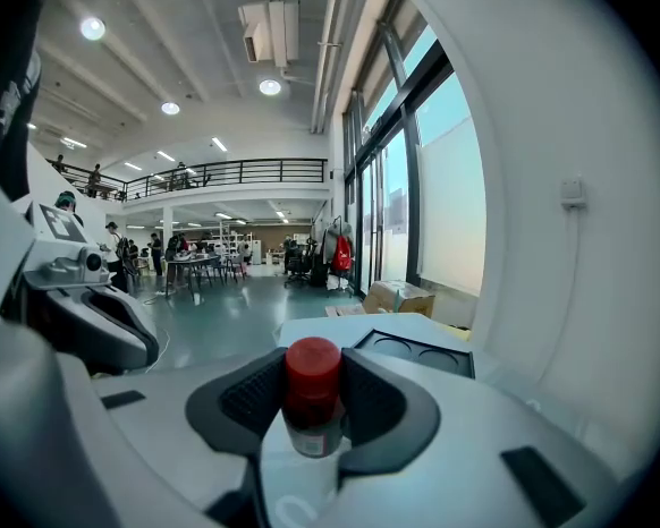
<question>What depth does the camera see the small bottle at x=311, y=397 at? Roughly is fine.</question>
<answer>8 centimetres or so.</answer>
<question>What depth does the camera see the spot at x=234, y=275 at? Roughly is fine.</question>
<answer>413 centimetres or so.</answer>
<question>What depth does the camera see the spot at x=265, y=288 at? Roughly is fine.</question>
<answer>361 centimetres or so.</answer>
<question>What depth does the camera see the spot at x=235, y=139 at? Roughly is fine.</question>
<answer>408 centimetres or so.</answer>
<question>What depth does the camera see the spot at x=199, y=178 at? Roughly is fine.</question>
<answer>420 centimetres or so.</answer>
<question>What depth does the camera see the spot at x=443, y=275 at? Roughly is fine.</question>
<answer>129 centimetres or so.</answer>
